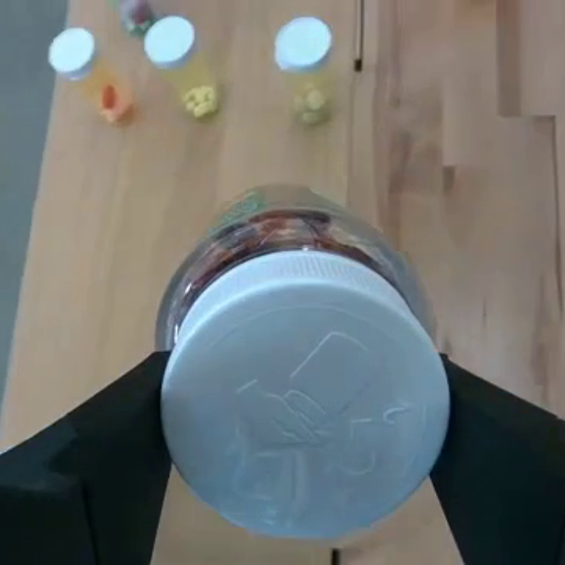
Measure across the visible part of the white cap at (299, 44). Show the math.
Actual size ~ 2.6 cm
Edge pixels: (275, 44), (331, 44)
Apparent size = 331 - 275 = 56 px
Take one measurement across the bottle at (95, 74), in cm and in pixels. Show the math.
Actual size ~ 6.2 cm
Edge pixels: (57, 36), (130, 109)
Apparent size = sqrt((130 - 57)**2 + (109 - 36)**2) = 103 px
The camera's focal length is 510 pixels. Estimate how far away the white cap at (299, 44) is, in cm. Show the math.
Distance = focal length * actual size / apparent size = 510 * 2.6 / 56 = 23.7 cm
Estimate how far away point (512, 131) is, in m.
0.416
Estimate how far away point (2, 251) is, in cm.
144.5
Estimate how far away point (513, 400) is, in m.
0.081
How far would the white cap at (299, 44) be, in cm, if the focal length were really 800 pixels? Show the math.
Distance = focal length * actual size / apparent size = 800 * 2.6 / 56 = 37.1 cm
